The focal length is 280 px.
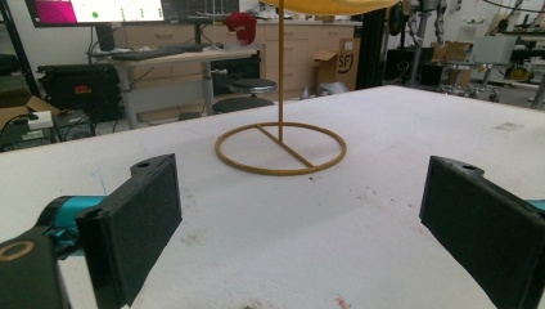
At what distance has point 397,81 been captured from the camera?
3.358 meters

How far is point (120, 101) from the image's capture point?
2435mm

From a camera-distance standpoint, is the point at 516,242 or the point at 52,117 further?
the point at 52,117

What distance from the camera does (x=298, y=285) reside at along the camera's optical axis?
16.0cm

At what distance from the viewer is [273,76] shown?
2871mm

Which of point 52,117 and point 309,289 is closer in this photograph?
point 309,289

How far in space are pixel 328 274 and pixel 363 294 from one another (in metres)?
0.022

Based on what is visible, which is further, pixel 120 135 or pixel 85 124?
pixel 85 124

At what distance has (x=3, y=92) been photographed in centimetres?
205.3

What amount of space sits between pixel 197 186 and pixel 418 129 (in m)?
0.320

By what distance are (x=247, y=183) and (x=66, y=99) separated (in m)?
2.588

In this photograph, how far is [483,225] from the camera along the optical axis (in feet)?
0.232

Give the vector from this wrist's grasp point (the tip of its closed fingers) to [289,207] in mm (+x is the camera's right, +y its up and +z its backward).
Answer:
(4, -36, -115)

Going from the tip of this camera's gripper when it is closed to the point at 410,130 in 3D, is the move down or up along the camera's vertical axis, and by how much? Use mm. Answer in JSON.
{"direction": "up", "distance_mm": 41}

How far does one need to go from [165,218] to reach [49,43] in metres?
3.022

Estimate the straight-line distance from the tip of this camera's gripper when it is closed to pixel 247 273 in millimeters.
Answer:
87

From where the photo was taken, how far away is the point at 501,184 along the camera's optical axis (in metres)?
0.260

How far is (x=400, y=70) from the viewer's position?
3.291 m

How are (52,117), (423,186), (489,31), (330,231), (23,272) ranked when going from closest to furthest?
1. (23,272)
2. (330,231)
3. (423,186)
4. (52,117)
5. (489,31)

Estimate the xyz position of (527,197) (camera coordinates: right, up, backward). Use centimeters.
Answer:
(22.2, -3.7, -24.1)

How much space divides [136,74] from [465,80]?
346.5cm

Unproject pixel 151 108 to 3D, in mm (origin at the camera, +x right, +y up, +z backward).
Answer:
(-780, 293, -1783)

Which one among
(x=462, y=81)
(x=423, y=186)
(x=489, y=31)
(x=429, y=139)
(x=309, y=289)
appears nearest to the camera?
(x=309, y=289)

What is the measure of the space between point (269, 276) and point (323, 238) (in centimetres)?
4.9

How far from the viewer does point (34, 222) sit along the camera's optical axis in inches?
8.30

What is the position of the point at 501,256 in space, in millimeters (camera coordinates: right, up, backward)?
(54, -24, -65)

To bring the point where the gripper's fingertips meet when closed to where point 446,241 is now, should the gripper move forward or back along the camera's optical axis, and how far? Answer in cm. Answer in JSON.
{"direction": "back", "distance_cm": 2.9}
